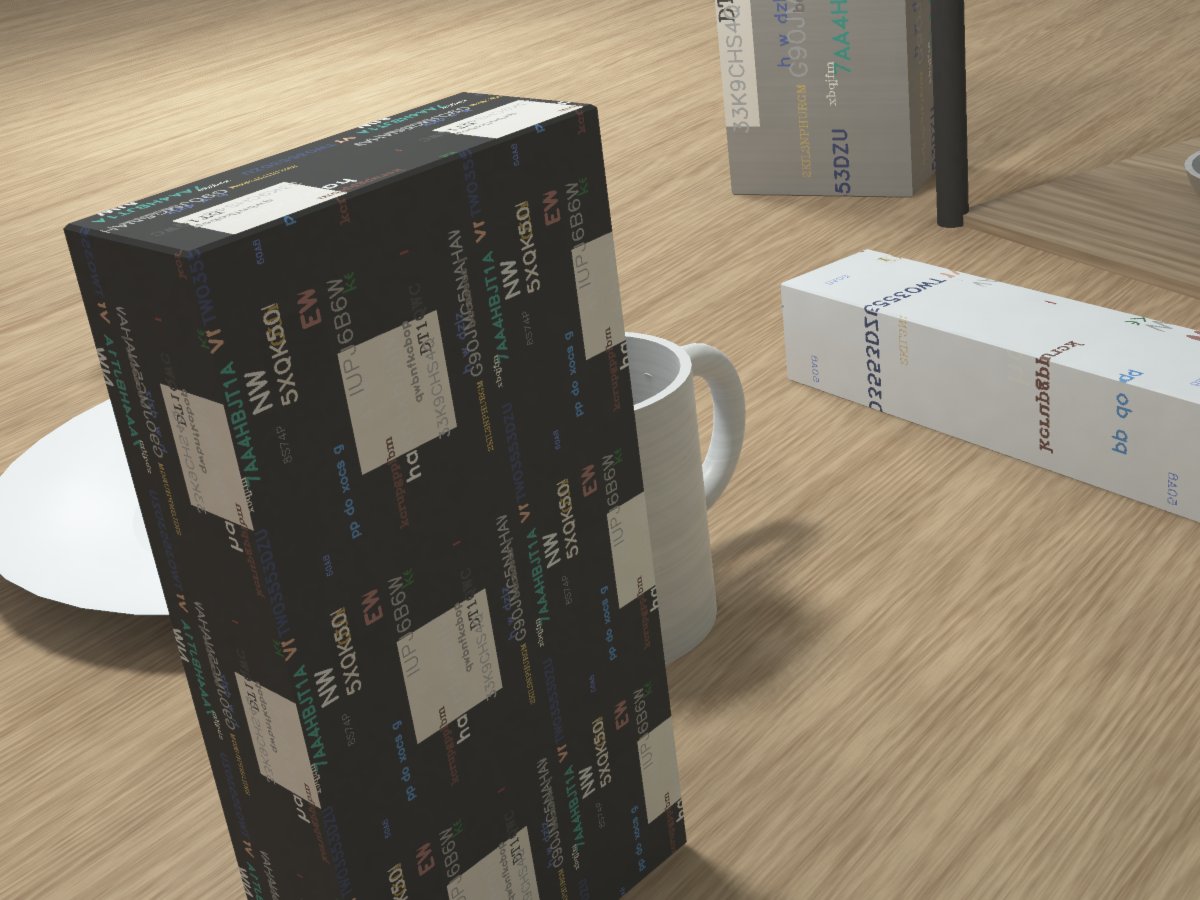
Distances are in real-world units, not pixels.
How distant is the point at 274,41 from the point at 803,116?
2.620 ft

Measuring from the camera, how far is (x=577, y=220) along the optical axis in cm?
30.2

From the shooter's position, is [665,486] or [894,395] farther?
[894,395]

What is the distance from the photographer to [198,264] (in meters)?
0.243

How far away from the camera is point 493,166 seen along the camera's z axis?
284 mm

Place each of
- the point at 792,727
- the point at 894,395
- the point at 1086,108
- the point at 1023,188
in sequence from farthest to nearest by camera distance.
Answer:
the point at 1086,108
the point at 1023,188
the point at 894,395
the point at 792,727

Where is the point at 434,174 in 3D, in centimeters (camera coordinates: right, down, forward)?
(-2.9, -4.8, 27.4)

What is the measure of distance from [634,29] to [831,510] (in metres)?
0.873

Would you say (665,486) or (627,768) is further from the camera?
(665,486)

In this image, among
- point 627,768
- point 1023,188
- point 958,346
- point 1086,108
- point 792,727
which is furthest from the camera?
point 1086,108

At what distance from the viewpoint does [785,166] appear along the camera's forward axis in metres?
0.827

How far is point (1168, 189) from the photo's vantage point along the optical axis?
0.751m

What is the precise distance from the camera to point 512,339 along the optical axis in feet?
0.972

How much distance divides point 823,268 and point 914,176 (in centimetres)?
22.3

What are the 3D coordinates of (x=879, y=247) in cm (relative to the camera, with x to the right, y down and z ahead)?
(13.1, -9.5, 74.2)

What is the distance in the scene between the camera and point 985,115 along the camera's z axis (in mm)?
931

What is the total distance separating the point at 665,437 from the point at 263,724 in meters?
0.163

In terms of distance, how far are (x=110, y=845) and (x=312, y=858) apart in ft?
0.416

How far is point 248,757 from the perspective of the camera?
0.981ft

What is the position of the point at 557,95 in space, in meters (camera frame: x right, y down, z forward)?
(-0.030, -0.250, 1.118)

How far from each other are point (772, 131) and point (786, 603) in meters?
0.414

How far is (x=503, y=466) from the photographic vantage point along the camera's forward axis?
0.302 metres

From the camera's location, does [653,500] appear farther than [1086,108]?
No
